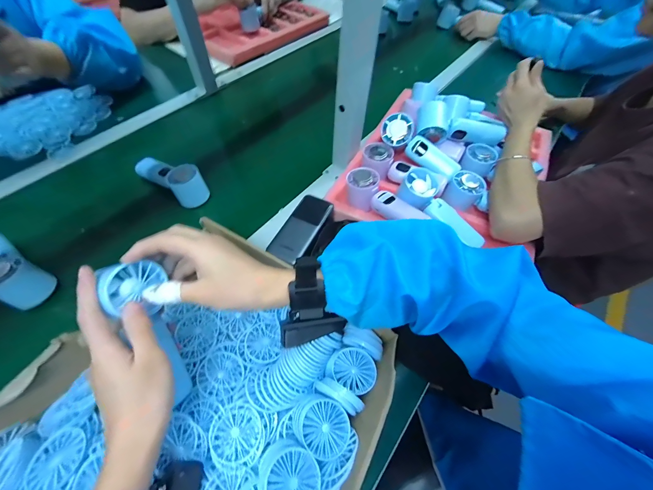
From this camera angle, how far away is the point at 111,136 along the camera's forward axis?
63.1 cm

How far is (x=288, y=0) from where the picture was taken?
37.95 inches

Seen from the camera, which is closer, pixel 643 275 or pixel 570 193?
pixel 570 193

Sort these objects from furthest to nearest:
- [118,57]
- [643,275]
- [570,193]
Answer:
[118,57], [643,275], [570,193]

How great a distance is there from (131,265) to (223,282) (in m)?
0.089

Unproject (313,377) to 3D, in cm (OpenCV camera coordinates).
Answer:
(-1.5, 15.1, 31.6)

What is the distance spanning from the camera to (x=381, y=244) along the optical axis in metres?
0.267

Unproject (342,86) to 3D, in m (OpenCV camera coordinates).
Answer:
(0.024, -0.245, 0.428)

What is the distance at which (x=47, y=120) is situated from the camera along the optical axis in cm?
60.4

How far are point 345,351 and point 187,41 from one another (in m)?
0.707

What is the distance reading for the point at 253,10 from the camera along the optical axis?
2.672ft

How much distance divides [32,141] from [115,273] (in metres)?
0.588

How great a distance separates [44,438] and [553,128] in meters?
1.021

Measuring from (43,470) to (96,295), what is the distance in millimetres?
183

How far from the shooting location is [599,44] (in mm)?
725

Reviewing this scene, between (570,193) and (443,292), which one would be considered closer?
(443,292)

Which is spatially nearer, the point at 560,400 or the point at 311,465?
the point at 560,400

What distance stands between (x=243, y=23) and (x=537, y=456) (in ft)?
3.599

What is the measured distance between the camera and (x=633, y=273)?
0.484 metres

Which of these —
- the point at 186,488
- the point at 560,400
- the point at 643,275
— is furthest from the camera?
the point at 643,275

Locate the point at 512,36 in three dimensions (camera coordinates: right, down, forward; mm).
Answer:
(550, -617, 818)

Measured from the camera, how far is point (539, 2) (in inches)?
42.25

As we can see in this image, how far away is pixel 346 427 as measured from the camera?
28.5 cm
